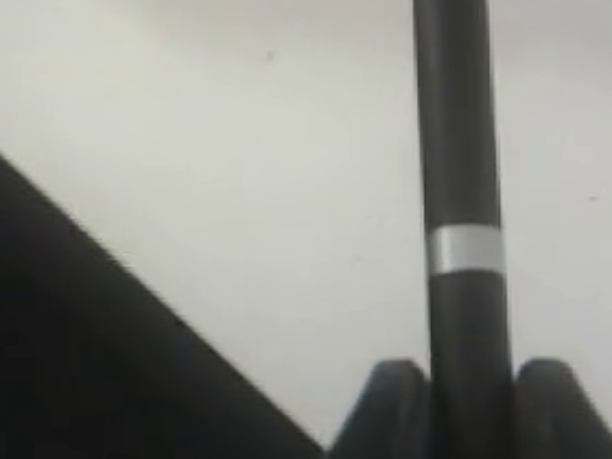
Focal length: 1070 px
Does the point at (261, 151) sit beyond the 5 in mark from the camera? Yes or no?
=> yes
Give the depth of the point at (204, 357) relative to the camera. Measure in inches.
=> Around 11.8 in.
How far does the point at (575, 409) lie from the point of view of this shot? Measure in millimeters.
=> 102 mm from the camera.
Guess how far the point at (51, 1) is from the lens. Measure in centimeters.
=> That's 30.9 cm.
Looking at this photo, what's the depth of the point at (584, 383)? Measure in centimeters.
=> Looks like 26.6 cm.
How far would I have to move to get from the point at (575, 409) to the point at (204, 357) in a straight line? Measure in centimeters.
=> My estimate is 20.6 cm.
